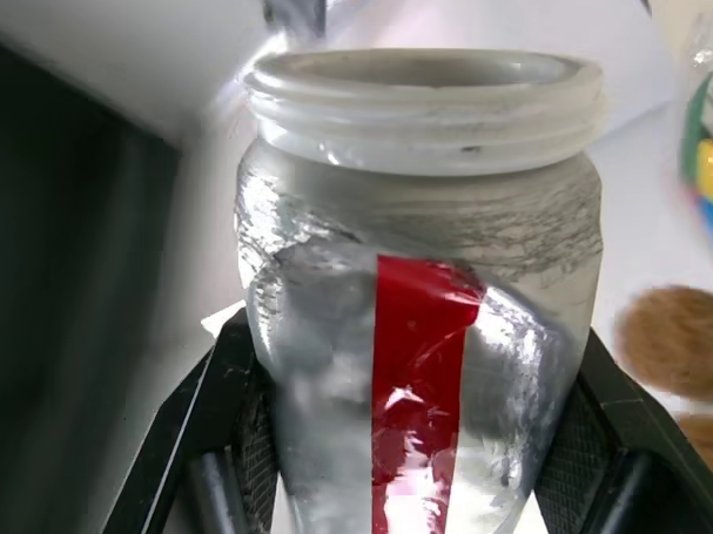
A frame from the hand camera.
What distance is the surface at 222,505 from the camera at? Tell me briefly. Around 6.1cm.
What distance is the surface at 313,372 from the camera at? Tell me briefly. Around 6.3cm.
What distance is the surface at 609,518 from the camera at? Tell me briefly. Around 6.1cm.
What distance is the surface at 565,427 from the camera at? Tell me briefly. Around 6.9cm.
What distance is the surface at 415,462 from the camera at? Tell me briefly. Around 6.7cm.
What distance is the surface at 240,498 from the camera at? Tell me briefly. Around 6.2cm.
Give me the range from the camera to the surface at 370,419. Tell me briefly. Maybe 6.4cm.
